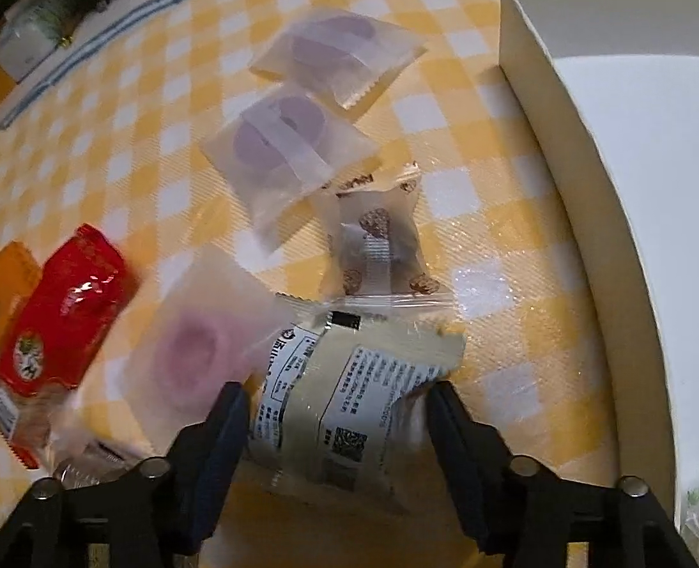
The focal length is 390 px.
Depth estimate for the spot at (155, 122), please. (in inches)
Roughly 7.0 inches.
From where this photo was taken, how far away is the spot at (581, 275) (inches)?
Roughly 4.7 inches.
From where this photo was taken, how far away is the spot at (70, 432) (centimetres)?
Roughly 14.2 centimetres.
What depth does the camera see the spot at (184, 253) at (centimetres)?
Roughly 15.2 centimetres.
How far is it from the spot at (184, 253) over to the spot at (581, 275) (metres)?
Roughly 0.152 metres.
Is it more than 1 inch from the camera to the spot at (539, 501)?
Yes.
